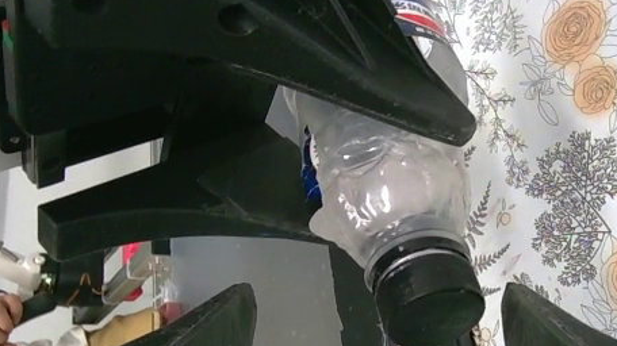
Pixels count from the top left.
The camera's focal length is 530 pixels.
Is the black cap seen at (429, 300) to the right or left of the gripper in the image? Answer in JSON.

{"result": "right"}

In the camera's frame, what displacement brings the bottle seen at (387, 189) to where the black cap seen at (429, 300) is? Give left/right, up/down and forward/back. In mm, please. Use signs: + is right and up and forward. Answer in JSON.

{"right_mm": 11, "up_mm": -30, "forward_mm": -16}

